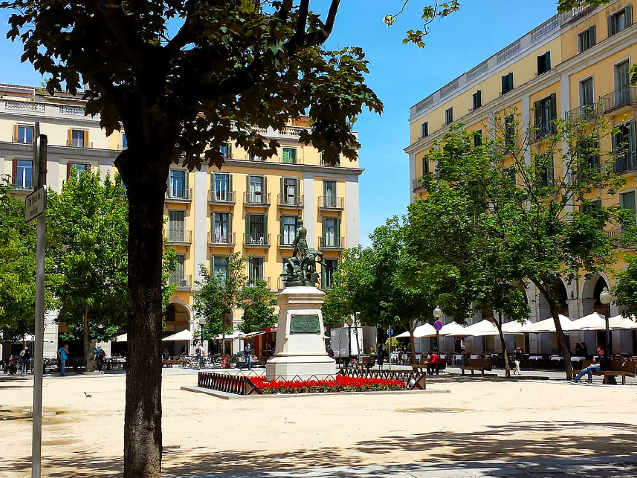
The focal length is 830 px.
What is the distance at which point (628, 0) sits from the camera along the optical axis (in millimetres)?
41007

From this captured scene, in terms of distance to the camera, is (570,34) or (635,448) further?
(570,34)

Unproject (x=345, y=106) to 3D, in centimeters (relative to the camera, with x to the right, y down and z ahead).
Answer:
(27, -135, 850)

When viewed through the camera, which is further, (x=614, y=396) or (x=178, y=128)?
(x=614, y=396)

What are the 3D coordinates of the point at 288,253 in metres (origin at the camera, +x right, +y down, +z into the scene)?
(-2.35, 1.09, 65.29)

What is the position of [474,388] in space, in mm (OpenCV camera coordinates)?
(5107, 4898, 27473)

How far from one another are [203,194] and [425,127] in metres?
17.5

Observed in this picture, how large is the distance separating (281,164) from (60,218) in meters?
27.2

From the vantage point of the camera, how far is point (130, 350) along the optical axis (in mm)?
7167

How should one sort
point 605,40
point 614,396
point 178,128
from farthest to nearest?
1. point 605,40
2. point 614,396
3. point 178,128

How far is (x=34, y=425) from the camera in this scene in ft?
20.3

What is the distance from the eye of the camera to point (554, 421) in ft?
51.8

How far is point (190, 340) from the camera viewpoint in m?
61.4

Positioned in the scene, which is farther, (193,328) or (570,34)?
(193,328)

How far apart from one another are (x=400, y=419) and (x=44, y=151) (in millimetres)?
11373

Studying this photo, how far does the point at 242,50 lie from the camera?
7859 mm

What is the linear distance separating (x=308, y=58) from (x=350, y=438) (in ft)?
22.1

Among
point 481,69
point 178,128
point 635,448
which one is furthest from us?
point 481,69

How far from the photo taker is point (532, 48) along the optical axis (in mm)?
49371

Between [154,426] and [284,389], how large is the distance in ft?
54.0

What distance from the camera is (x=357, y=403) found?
20.4 meters

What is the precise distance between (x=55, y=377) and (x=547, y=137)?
1072 inches

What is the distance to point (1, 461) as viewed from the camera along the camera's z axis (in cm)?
1131
